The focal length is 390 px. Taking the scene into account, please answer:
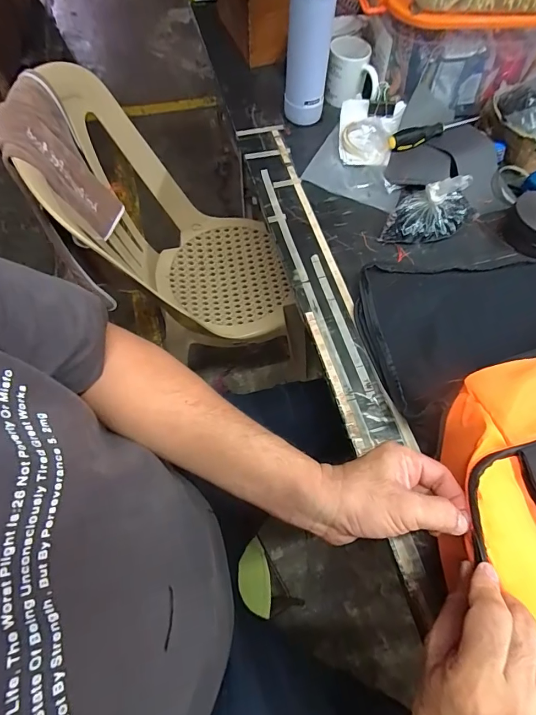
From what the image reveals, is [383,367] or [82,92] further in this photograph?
[82,92]

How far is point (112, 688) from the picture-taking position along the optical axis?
0.230 m

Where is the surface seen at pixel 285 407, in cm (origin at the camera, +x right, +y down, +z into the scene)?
(3.4, 8.6, 70.1)

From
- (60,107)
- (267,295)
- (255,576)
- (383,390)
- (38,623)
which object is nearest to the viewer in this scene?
(38,623)

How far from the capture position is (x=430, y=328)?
21.40 inches

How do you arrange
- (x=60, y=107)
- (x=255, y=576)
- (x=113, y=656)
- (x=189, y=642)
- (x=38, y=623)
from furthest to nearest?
(x=60, y=107), (x=255, y=576), (x=189, y=642), (x=113, y=656), (x=38, y=623)

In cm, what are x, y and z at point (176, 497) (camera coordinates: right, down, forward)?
(-7.7, 11.9, 35.4)

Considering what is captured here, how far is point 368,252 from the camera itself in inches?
24.63

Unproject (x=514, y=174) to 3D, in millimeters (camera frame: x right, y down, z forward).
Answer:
(465, -345, 690)

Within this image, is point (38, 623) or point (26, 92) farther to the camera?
point (26, 92)

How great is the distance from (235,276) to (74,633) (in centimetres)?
89.1

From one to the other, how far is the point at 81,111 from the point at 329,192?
0.499 meters

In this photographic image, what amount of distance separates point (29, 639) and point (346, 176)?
28.61 inches

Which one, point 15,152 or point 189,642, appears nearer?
point 189,642

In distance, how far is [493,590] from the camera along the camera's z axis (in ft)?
0.884

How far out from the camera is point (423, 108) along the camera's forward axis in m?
0.735

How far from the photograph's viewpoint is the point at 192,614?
0.299 m

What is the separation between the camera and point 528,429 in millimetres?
373

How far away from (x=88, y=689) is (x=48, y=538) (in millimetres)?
77

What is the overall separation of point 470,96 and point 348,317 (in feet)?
1.826

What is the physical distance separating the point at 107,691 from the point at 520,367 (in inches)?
17.59

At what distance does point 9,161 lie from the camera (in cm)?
55.8

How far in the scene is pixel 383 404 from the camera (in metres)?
0.519
